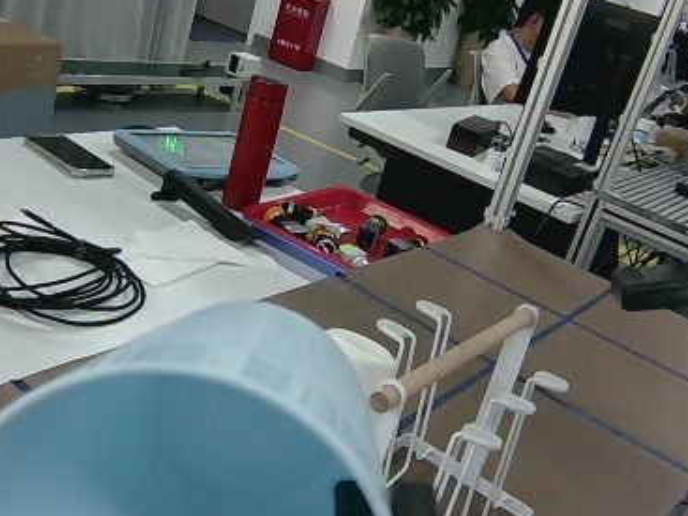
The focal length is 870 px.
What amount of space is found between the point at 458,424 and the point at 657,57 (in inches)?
50.87

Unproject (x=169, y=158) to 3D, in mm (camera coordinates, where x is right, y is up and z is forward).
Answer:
(-298, 170, 1478)

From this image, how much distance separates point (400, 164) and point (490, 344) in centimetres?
168.4

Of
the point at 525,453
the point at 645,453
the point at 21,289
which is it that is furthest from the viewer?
the point at 21,289

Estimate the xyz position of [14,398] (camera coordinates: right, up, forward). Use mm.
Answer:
(-267, -114, 705)

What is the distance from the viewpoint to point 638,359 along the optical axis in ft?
3.756

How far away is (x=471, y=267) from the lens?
1282 millimetres

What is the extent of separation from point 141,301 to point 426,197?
1298 mm

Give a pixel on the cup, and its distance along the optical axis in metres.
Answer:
(160, 503), 0.198 metres

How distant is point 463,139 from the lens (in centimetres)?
225.0

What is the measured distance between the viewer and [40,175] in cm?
134.4

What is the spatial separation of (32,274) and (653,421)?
0.744 metres

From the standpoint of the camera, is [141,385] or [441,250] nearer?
[141,385]

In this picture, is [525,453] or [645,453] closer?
[525,453]

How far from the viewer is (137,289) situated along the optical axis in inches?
42.87

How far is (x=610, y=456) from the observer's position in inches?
35.25

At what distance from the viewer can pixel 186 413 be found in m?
0.206

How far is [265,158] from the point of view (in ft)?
4.651
